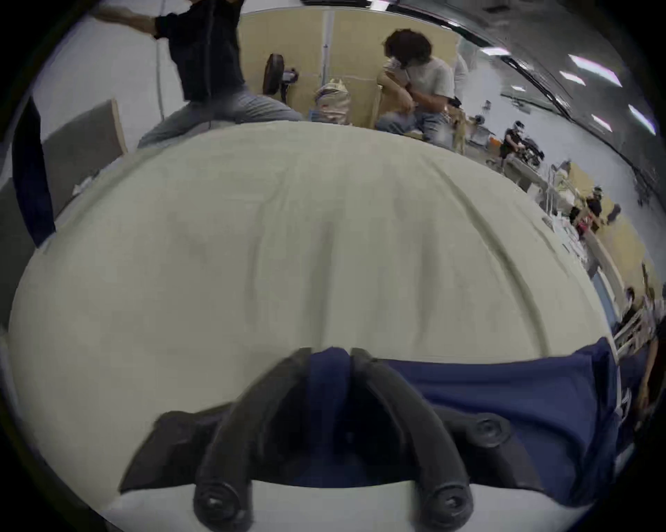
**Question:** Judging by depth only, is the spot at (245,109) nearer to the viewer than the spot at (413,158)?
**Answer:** no

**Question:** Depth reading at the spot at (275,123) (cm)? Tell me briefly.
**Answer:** In this image, the depth of the spot at (275,123) is roughly 56.5 cm.

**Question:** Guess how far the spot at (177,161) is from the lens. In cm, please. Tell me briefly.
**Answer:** The estimated depth of the spot at (177,161) from the camera is 31.4 cm.

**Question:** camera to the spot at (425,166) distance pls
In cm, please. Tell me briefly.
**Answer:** Along the camera's viewing axis, the spot at (425,166) is 36.4 cm out.

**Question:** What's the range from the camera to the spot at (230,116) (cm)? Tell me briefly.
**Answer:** The spot at (230,116) has a depth from the camera of 63.7 cm.

